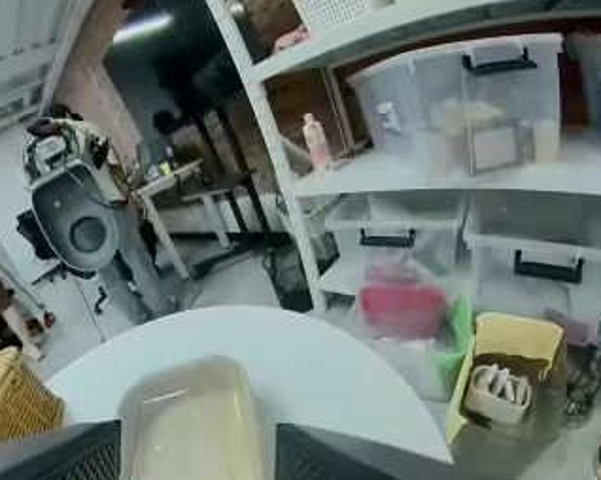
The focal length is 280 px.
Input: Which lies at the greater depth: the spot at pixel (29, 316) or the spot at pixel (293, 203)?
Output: The spot at pixel (29, 316), I'd say.
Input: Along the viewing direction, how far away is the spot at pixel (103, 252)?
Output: Roughly 102.3 centimetres from the viewpoint.
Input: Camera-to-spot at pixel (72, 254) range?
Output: Approximately 96.7 centimetres.
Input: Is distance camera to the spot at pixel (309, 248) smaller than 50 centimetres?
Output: no
